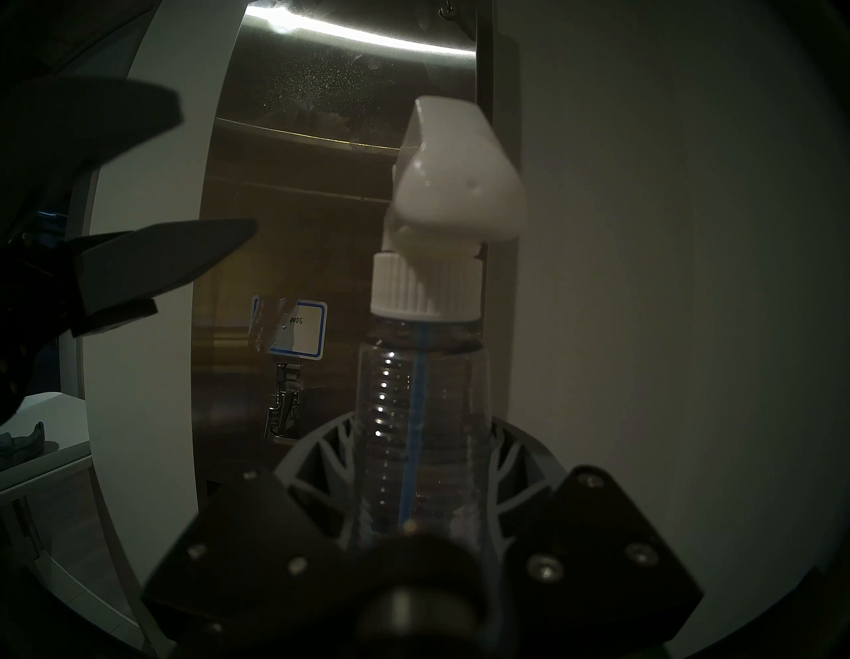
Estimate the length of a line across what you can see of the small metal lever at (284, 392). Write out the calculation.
Real size ≈ 8.6 cm
Edges: (281, 442), (286, 363)
Size in pixels = √((286 - 281)² + (442 - 363)²) = 79 px
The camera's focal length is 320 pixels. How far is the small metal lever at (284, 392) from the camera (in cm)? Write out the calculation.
Depth = focal length · real size / size in pixels = 320 · 8.6 / 79 = 34.8 cm
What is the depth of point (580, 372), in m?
0.353
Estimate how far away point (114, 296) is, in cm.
11.1
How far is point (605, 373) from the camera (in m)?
0.350
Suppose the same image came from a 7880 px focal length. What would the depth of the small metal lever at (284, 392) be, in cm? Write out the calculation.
Depth = focal length · real size / size in pixels = 7880 · 8.6 / 79 = 857.8 cm
